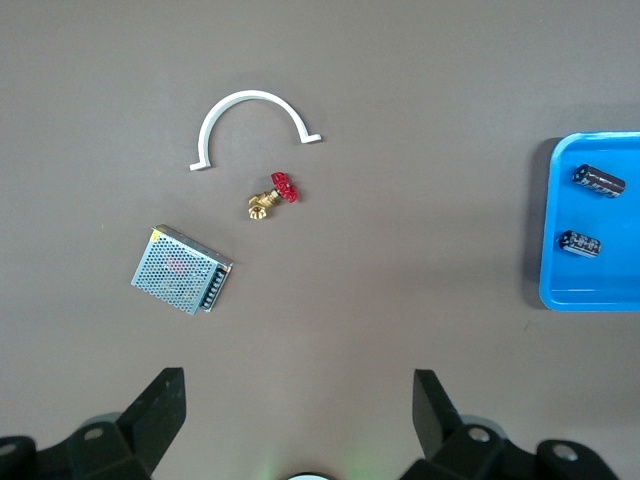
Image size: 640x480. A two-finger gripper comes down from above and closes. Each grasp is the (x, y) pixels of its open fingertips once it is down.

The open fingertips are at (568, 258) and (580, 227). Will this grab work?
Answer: Yes

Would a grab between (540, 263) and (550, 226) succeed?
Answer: No

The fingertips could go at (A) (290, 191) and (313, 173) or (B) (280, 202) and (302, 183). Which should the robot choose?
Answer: B

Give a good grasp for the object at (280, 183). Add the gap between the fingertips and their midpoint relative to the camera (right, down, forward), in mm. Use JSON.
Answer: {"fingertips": [[275, 193], [296, 179]], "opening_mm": 39, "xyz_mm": [-56, -87, 584]}

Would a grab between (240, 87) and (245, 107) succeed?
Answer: Yes

